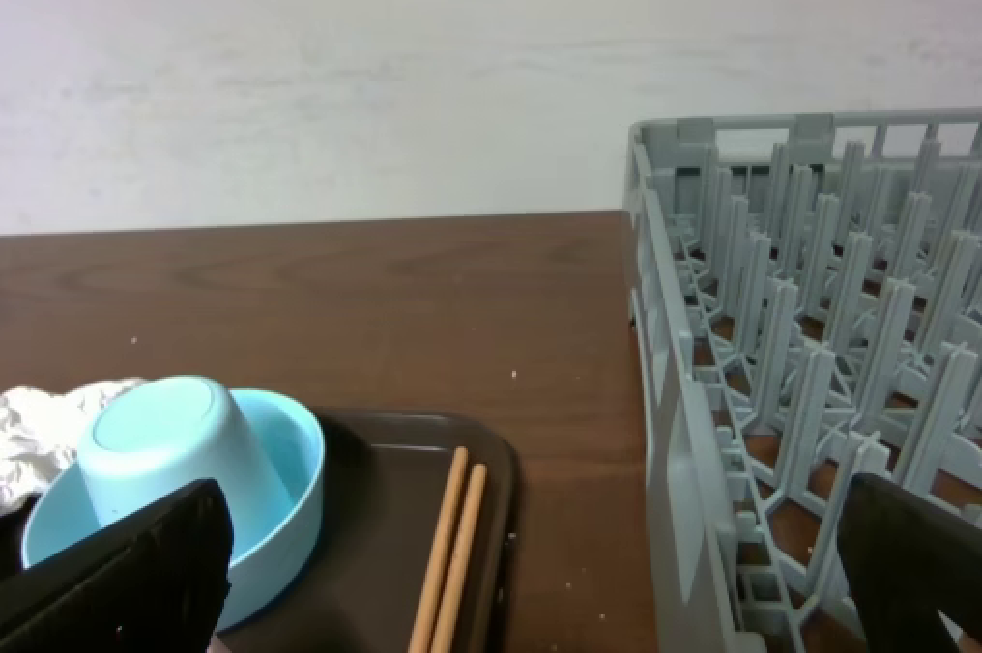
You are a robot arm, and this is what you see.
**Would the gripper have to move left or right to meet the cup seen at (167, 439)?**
Left.

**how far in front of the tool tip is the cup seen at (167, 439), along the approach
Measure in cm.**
~11.9 cm.

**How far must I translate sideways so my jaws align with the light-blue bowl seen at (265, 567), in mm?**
Left 100 mm.

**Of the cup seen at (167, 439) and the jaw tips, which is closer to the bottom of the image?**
The jaw tips.

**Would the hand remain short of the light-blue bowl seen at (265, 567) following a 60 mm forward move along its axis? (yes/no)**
Yes.

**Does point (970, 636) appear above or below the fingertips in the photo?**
Below.

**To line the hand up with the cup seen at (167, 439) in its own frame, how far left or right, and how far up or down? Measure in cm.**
Left 13.3 cm; down 7.3 cm.

